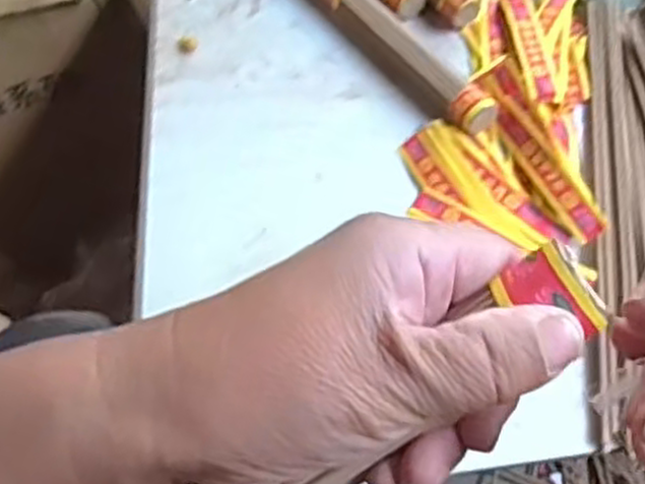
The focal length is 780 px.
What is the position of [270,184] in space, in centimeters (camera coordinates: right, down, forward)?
(-3.4, -3.9, 51.9)

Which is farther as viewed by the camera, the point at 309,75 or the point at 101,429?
the point at 309,75

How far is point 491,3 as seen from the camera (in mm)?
565

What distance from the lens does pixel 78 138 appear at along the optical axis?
0.819 m

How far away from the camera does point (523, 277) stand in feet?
0.685

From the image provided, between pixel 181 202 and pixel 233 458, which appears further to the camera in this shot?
pixel 181 202

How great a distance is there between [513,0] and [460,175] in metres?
0.164

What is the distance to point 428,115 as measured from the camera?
0.531 m

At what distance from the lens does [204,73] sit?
1.882 feet

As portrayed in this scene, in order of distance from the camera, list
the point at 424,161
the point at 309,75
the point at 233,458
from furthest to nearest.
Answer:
1. the point at 309,75
2. the point at 424,161
3. the point at 233,458

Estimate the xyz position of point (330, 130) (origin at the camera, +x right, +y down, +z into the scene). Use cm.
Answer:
(0.6, -7.9, 53.9)

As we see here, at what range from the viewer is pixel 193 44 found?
586 mm

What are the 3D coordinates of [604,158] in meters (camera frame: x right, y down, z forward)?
(0.182, -0.054, 0.488)

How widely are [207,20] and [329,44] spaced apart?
101mm

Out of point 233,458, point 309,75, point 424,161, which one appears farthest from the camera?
point 309,75

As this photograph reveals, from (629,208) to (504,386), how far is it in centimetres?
31.6

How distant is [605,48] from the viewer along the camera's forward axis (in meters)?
0.524

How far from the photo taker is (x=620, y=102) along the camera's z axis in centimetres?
50.4

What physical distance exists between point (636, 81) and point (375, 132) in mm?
181

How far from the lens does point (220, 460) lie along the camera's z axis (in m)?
0.190

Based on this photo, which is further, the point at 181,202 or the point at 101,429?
the point at 181,202

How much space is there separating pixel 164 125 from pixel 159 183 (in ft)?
0.172

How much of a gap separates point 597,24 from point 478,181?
158 mm
